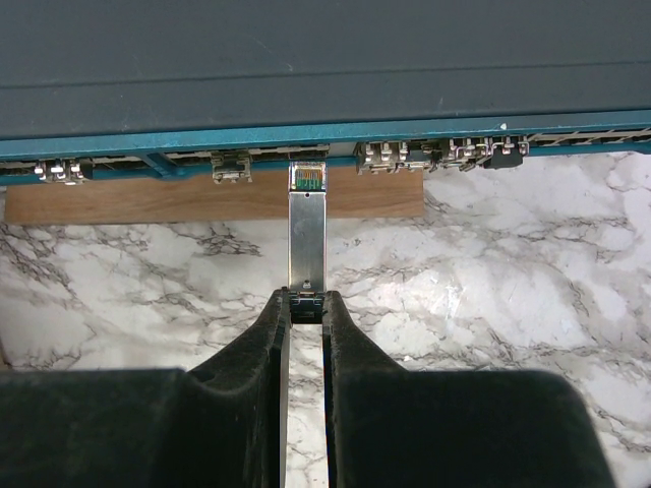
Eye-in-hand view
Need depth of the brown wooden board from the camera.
42.4 centimetres
